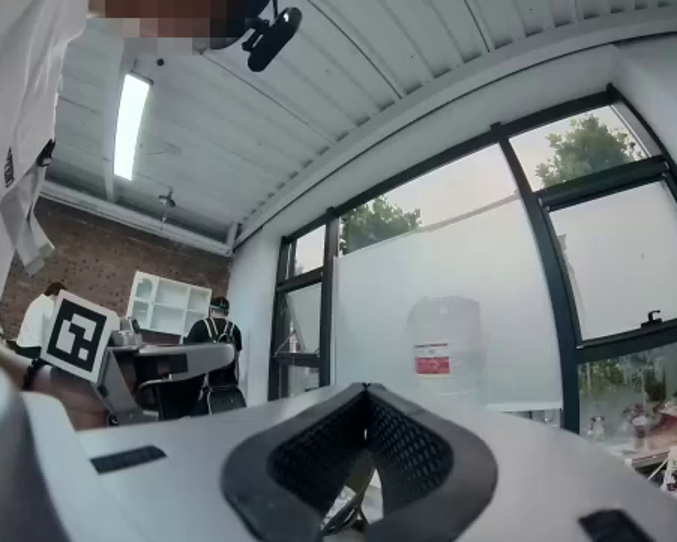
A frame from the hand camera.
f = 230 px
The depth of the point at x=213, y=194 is 2.6 m.
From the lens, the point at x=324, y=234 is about 2.3 m away.
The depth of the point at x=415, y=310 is 0.8 m.
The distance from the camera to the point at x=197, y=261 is 3.2 m.
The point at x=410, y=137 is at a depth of 1.5 m.
